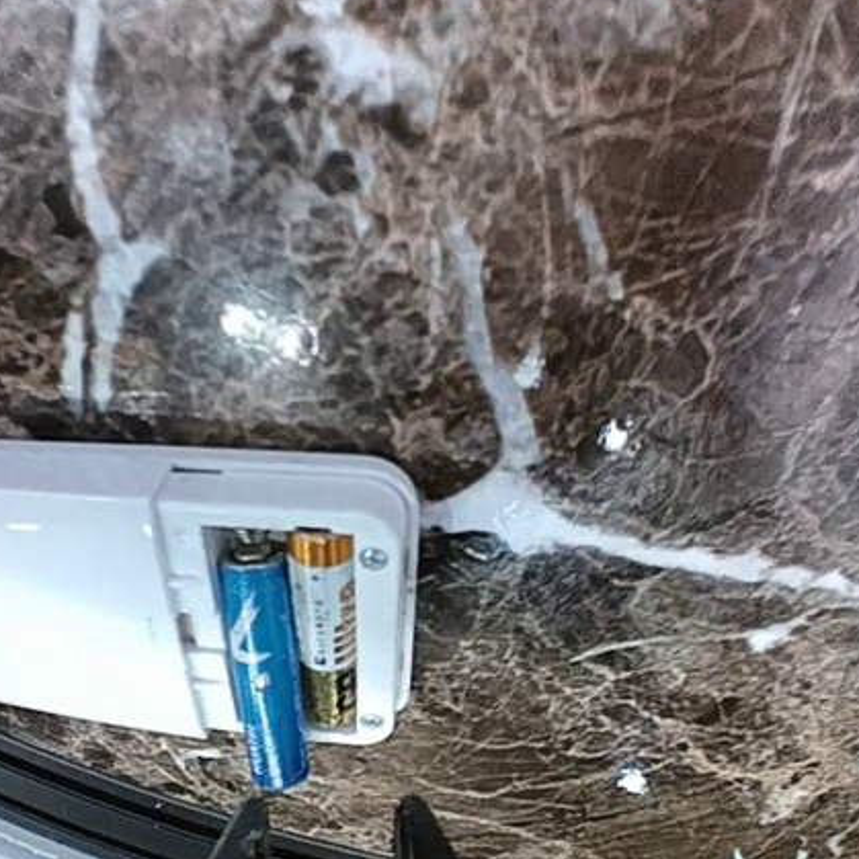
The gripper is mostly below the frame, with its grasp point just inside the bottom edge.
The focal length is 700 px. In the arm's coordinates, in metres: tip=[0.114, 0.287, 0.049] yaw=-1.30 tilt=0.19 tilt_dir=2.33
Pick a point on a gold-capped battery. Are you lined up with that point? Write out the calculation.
Gold-capped battery: at (322, 589)
Where the gripper would land: (354, 713)
Offset right in the image ≈ -0.005 m
Offset up in the image ≈ 0.027 m
Image right, in the arm's axes = (cos(yaw), sin(yaw)) = (cos(-1.30), sin(-1.30)) = (0.267, -0.964)
Image up, in the arm's axes = (-sin(yaw), cos(yaw)) = (0.964, 0.267)
Move = offset right × image right + offset up × image up = -0.005 × (0.267, -0.964) + 0.027 × (0.964, 0.267) = (0.025, 0.012) m
Goal = tip + move = (0.114, 0.287) + (0.025, 0.012) = (0.139, 0.299) m
Distance to move = √(0.025² + 0.012²) = 0.028 m
Lined up (within 0.02 m)? 0.028 ≥ 0.02, so no
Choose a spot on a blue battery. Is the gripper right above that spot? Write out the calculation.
Blue battery: at (255, 579)
Where the gripper would land: (354, 713)
Offset right in the image ≈ -0.015 m
Offset up in the image ≈ 0.028 m
Image right, in the arm's axes = (cos(yaw), sin(yaw)) = (cos(-1.30), sin(-1.30)) = (0.267, -0.964)
Image up, in the arm's axes = (-sin(yaw), cos(yaw)) = (0.964, 0.267)
Move = offset right × image right + offset up × image up = -0.015 × (0.267, -0.964) + 0.028 × (0.964, 0.267) = (0.023, 0.022) m
Goal = tip + move = (0.114, 0.287) + (0.023, 0.022) = (0.137, 0.309) m
Distance to move = √(0.023² + 0.022²) = 0.032 m
Lined up (within 0.02 m)? 0.032 ≥ 0.02, so no
